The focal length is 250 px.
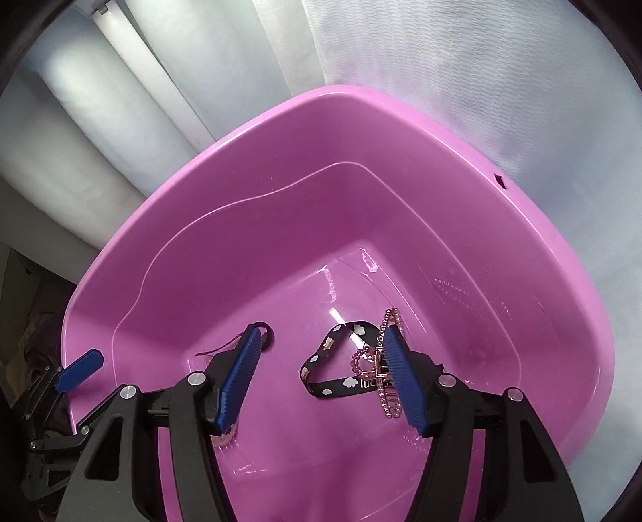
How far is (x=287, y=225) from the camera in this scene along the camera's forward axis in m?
0.224

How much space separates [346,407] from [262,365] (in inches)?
4.31

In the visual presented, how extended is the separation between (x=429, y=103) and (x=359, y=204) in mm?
136

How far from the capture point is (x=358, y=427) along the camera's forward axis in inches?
8.68

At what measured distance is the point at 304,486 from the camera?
206mm

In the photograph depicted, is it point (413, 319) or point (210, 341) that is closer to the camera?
point (413, 319)

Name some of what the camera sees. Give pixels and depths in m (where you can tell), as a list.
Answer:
- tub [401,133]: 0.117 m
- clip [381,361]
- scrunchie [268,333]: 0.281 m
- band [325,388]

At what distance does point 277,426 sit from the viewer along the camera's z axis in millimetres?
241

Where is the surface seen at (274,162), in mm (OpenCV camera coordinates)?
(-36, -82, 167)

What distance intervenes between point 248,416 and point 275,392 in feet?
0.167

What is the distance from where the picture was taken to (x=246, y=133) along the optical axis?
0.140 metres

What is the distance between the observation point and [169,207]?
5.96 inches

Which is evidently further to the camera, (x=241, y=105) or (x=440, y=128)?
(x=241, y=105)

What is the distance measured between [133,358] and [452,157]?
0.342 meters

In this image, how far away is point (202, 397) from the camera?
0.068m

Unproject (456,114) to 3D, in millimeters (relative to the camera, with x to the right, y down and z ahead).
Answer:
(61, -73, 83)

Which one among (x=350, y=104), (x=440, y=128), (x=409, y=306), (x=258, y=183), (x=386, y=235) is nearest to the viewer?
(x=440, y=128)

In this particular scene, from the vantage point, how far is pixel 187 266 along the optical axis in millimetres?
202
